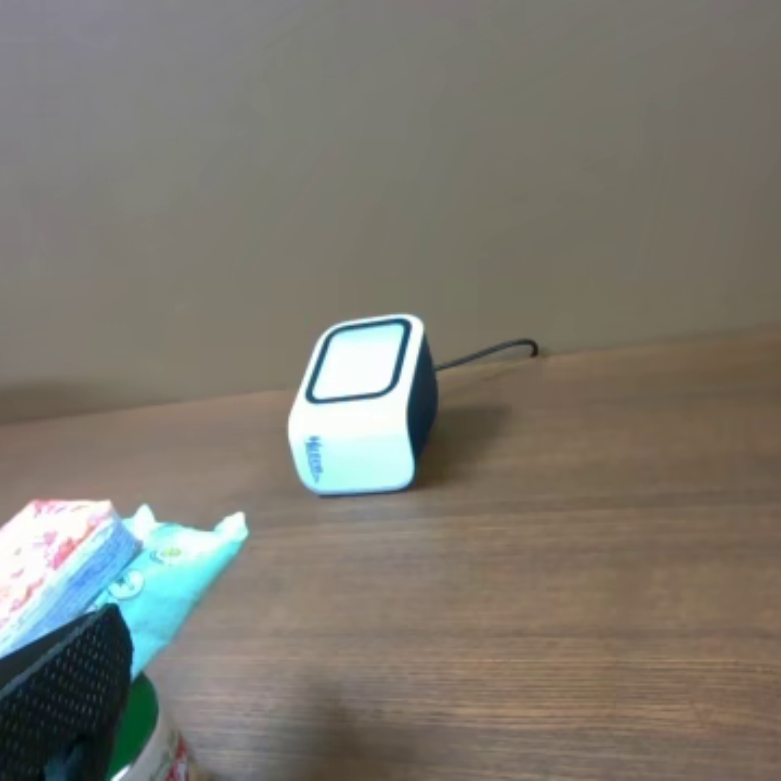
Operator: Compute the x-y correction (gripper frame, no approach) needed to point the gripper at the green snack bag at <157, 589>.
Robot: It's 11.6 cm left and 10.3 cm down.
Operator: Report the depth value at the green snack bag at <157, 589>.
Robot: About 25.8 cm from the camera.
